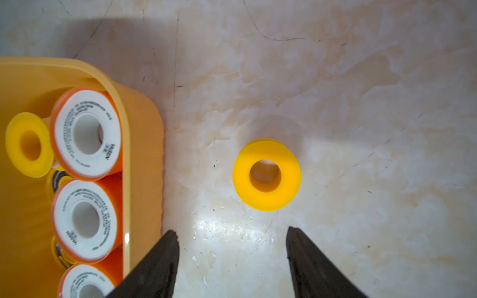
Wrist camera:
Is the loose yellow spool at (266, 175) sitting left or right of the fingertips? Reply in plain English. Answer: To bring the tool in line with the loose yellow spool at (266, 175), nudge it right.
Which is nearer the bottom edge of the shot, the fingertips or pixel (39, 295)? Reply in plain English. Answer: Pixel (39, 295) is nearer the bottom of the shot than the fingertips.
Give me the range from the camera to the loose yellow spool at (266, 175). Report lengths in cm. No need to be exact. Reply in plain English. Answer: The loose yellow spool at (266, 175) lies at roughly 17 centimetres from the camera.
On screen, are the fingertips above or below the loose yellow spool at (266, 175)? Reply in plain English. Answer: The fingertips appear below the loose yellow spool at (266, 175) in the image.
